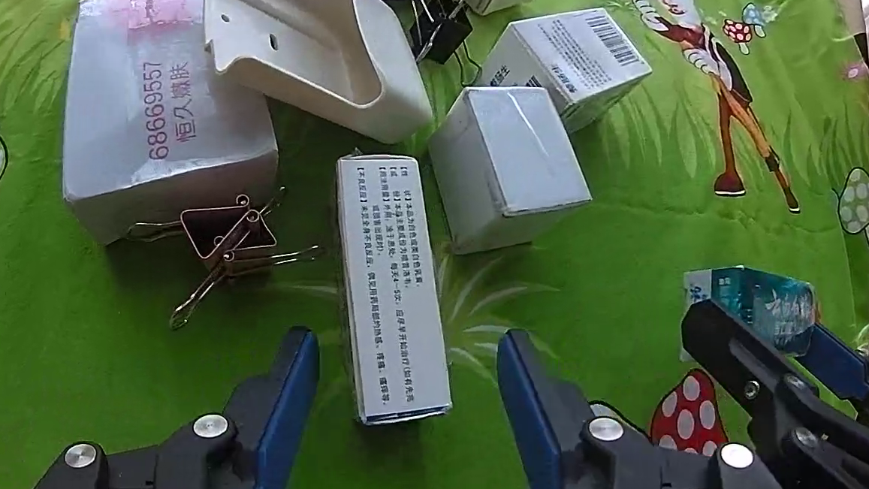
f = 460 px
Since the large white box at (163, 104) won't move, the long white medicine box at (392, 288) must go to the left in the image to meet it.
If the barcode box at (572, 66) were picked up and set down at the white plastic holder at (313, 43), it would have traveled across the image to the left.
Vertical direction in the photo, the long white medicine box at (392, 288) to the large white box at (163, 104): up.
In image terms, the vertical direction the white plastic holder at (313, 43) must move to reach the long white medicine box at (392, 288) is down.
